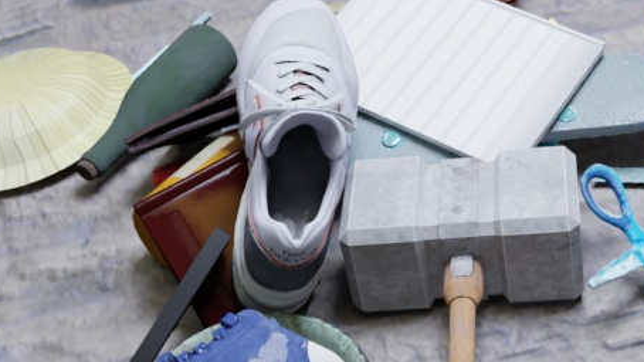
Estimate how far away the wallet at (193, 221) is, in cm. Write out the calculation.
Opposite edges: (214, 159), (213, 324)
Physical size ≈ 11.7 cm
Apparent size = sqrt((214 - 213)^2 + (324 - 159)^2) = 165 px
Focal length ≈ 1300 px
Distance = focal length * physical size / apparent size = 1300 * 11.7 / 165 = 92.2 cm
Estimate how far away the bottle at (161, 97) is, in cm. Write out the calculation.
Opposite edges: (76, 166), (230, 41)
Physical size ≈ 16.6 cm
Apparent size = sqrt((230 - 76)^2 + (166 - 41)^2) = 198 px
Distance = focal length * physical size / apparent size = 1300 * 16.6 / 198 = 109.0 cm
